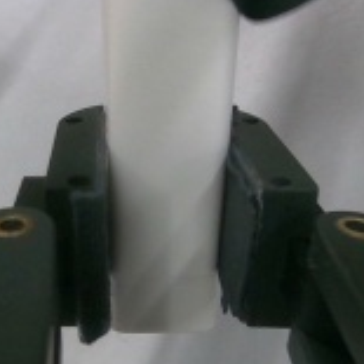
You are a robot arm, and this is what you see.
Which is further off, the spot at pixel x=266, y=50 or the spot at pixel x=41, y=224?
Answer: The spot at pixel x=266, y=50.
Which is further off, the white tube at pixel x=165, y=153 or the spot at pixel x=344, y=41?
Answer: The spot at pixel x=344, y=41.
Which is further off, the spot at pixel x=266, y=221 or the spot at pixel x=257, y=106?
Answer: The spot at pixel x=257, y=106.
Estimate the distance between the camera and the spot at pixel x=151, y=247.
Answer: Approx. 96 millimeters.
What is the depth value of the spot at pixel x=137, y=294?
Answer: Approx. 102 millimeters.
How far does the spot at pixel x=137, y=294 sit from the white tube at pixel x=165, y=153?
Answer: Approx. 32 millimeters.
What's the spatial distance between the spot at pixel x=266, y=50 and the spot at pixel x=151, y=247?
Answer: Approx. 131 millimeters.
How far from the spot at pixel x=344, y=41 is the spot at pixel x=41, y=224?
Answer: Approx. 165 millimeters.
